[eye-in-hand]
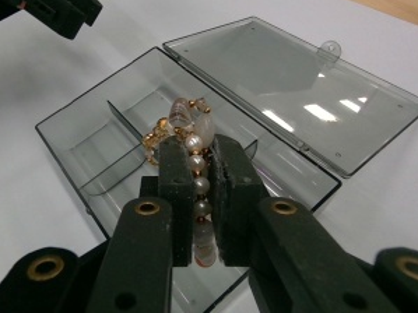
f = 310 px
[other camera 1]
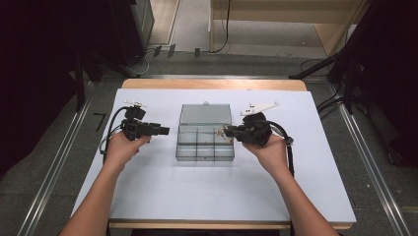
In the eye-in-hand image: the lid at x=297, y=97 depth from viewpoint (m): 0.26
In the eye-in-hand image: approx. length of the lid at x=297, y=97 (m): 0.20
